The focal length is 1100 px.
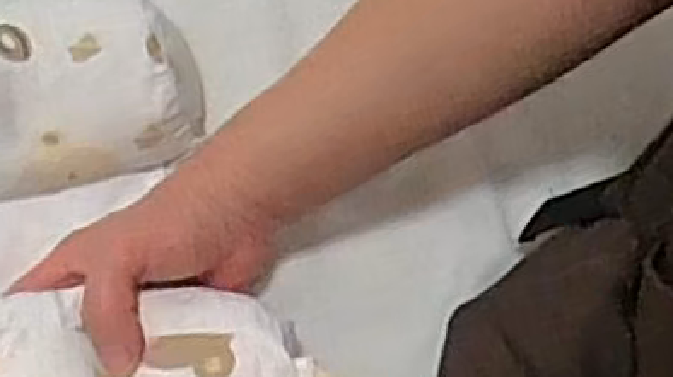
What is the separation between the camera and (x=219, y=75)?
0.549 metres

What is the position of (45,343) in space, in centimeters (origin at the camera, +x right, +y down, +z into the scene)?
(-11.3, 6.0, 42.0)

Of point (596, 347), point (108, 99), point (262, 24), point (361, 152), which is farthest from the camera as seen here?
point (262, 24)

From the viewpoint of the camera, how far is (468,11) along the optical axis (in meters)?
0.421

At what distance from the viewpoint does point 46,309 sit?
431 millimetres

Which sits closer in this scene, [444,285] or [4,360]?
[4,360]

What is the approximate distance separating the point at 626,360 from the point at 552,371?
0.032 meters

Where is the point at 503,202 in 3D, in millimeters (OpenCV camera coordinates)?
(79, 7, 530)

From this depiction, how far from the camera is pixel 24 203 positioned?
1.678 ft

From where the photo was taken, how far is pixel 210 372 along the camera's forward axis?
43.6cm

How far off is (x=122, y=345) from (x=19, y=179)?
0.117 m

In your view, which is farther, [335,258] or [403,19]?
[335,258]

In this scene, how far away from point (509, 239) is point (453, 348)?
87 mm

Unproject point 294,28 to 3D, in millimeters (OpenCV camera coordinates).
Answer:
(-22, -82, 568)

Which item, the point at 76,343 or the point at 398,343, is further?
the point at 398,343

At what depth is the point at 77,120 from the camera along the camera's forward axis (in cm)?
49.6

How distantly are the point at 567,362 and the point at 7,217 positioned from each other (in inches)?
10.38

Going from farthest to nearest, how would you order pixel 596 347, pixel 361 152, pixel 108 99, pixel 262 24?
pixel 262 24 → pixel 108 99 → pixel 361 152 → pixel 596 347

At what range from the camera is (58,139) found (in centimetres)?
49.5

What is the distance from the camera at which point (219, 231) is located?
0.449 meters

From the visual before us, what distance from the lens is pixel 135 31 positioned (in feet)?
1.648

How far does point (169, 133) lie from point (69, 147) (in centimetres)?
4.7

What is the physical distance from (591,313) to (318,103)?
0.134 metres
